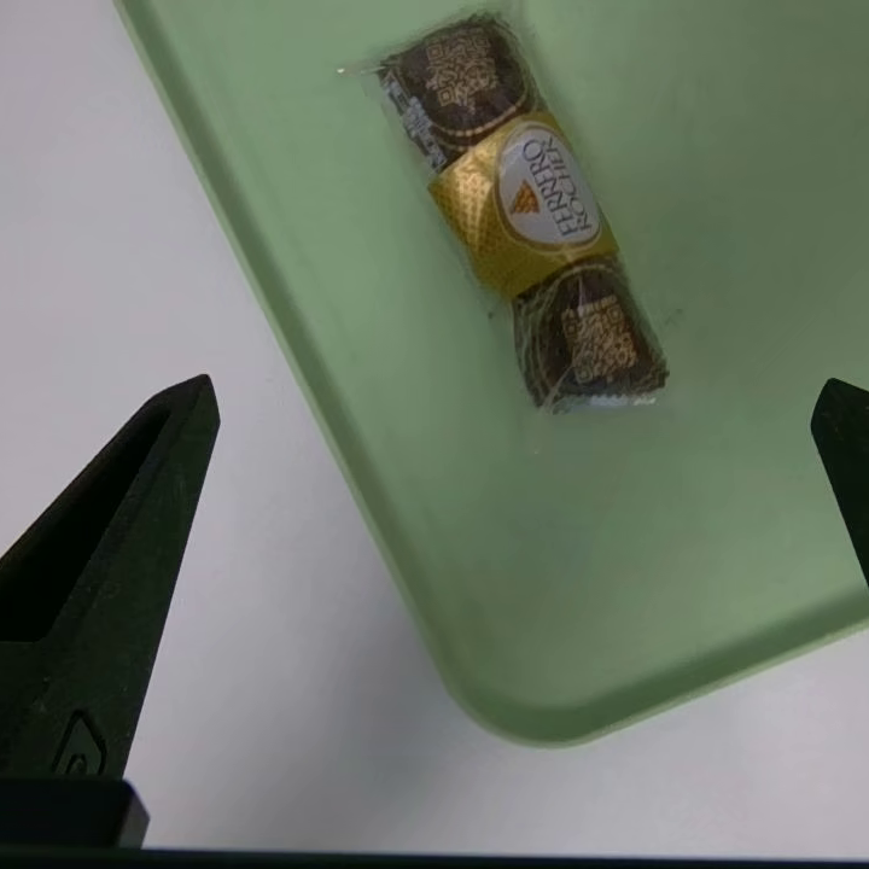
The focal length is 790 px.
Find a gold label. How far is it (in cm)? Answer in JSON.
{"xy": [511, 194], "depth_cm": 21.4}
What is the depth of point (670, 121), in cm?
24.0
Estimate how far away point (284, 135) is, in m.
0.255
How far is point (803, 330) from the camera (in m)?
0.241
